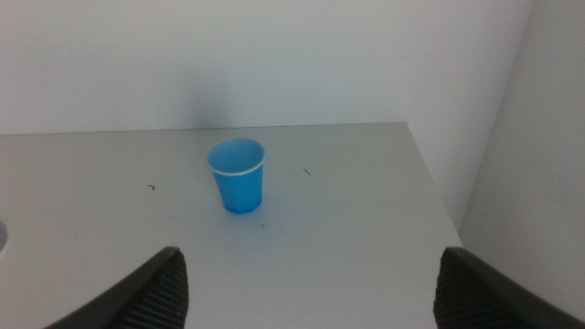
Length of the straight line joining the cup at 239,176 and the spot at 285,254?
10.3 cm

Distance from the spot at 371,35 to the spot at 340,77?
7.6 cm

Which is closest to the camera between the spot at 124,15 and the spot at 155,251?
The spot at 155,251

